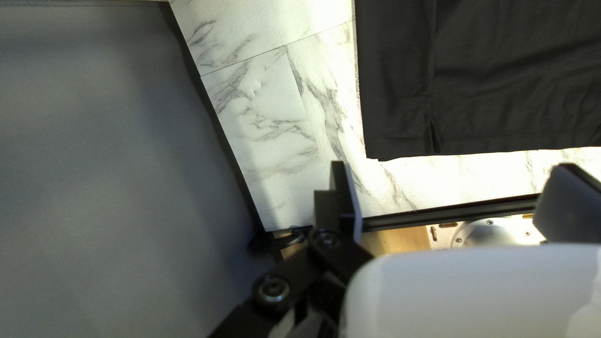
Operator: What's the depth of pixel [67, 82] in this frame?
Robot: It's 0.396 m away.
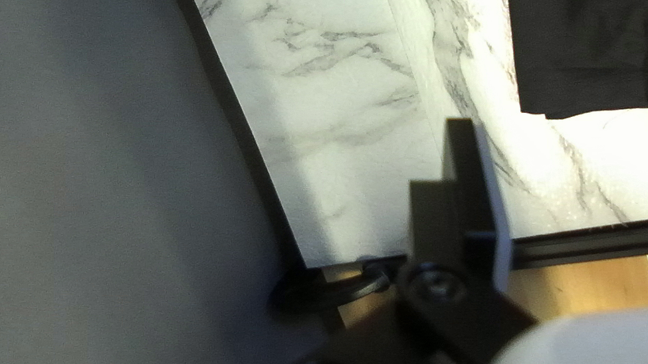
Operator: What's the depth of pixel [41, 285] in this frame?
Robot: It's 0.466 m away.
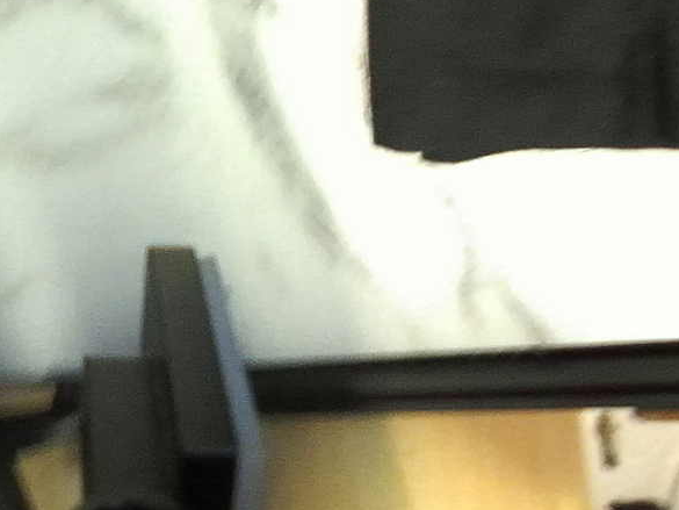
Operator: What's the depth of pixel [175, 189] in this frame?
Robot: It's 0.547 m away.
